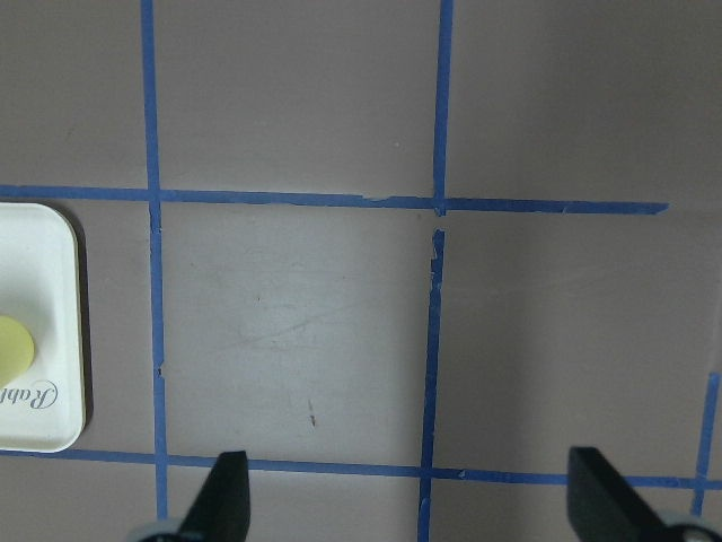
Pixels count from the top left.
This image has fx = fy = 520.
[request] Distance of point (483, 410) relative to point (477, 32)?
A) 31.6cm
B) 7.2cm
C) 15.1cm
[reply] A
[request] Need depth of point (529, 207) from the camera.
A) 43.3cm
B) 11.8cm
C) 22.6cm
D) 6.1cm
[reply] A
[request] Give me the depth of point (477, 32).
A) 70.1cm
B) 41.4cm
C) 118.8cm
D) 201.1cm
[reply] B
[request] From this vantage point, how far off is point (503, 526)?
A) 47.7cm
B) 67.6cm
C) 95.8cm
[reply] A
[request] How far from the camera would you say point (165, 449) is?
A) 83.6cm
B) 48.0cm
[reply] B
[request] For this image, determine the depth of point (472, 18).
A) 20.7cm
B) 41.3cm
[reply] B
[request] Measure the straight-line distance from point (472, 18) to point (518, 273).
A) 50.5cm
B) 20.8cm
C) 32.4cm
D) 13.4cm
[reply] B
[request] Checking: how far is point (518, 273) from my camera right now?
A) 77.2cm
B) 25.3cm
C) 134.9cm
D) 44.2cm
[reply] D
